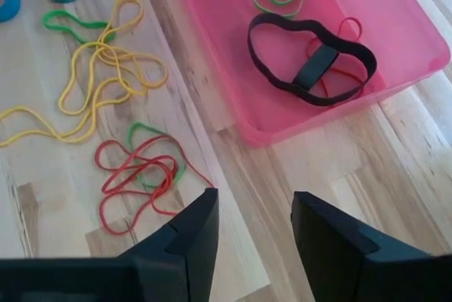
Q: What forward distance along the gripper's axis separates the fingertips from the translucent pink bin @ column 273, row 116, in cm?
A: 16.8cm
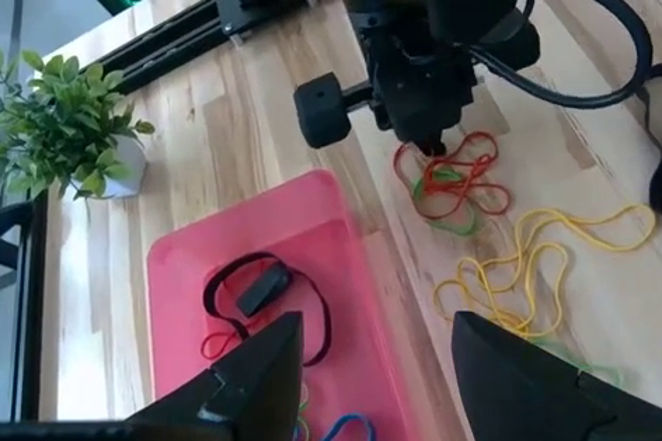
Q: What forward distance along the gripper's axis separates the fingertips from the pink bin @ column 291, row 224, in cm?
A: 32.2cm
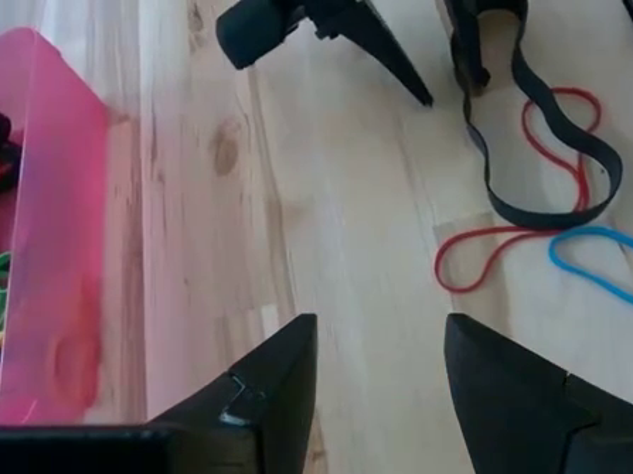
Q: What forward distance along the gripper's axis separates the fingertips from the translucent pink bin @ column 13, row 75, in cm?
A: 25.8cm
